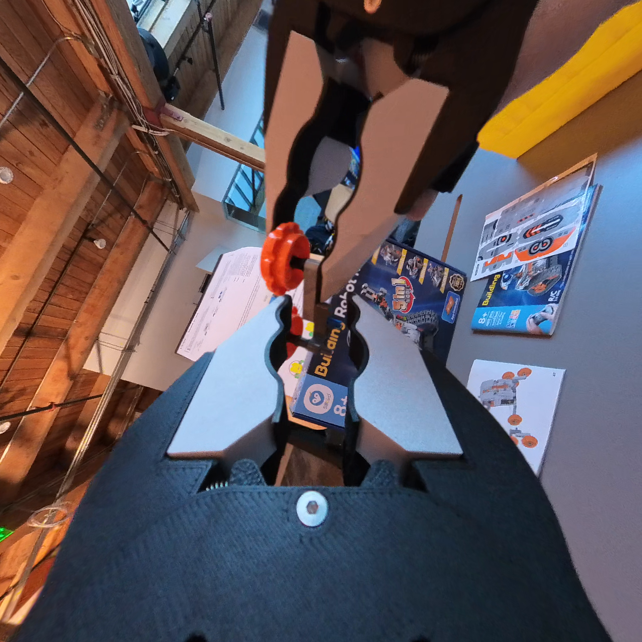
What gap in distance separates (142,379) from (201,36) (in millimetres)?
5173

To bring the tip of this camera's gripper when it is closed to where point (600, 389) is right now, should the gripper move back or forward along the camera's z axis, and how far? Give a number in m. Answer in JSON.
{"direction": "forward", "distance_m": 0.090}

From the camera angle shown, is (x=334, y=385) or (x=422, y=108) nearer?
(x=422, y=108)

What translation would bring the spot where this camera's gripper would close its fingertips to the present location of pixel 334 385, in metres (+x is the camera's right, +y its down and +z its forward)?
(0.021, 0.112, 0.257)

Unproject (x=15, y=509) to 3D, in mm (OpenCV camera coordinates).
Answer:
(-3622, 2230, 3194)

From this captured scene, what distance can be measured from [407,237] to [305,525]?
3.006 meters

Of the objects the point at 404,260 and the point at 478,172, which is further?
the point at 478,172

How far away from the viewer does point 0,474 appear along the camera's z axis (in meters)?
3.170

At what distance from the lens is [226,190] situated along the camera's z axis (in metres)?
4.240

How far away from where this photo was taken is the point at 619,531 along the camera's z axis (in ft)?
0.660

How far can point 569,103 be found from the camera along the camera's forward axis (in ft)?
1.186

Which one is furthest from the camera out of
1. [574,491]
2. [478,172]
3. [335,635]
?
[478,172]

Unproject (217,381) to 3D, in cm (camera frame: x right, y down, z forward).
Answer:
(-3.2, 1.8, 8.3)

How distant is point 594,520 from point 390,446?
0.933 ft

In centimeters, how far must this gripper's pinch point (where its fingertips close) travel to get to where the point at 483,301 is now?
36.6

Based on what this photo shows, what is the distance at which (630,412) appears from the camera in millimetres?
218

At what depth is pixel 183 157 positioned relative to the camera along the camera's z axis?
3.567 meters

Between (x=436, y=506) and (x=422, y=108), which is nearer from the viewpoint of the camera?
(x=436, y=506)

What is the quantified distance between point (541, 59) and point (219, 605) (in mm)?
173

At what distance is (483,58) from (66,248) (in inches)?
165.26

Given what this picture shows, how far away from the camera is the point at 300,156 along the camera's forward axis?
0.131 metres

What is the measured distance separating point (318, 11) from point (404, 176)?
0.070 m

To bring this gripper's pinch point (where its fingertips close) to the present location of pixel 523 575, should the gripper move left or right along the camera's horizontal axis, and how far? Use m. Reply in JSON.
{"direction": "right", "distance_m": 0.032}

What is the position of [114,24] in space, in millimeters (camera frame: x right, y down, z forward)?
(-1570, -2250, 2045)

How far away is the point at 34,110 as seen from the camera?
2.248m

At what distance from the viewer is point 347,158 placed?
16.1cm

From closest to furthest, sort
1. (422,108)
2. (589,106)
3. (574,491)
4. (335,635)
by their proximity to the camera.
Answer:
(335,635) < (422,108) < (574,491) < (589,106)
